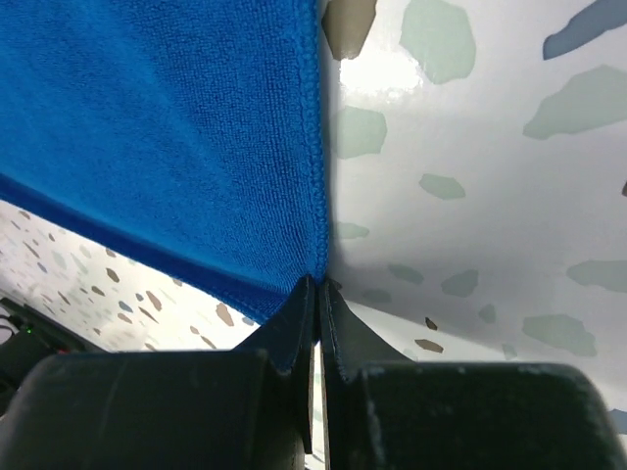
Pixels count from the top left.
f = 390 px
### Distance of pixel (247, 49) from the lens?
10.1 cm

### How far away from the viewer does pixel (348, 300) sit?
15.0 cm

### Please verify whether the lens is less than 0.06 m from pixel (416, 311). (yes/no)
No

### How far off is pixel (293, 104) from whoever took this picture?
10.4 cm

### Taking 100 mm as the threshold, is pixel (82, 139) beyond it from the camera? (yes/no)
Yes

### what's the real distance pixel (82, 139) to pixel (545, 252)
18.5 cm

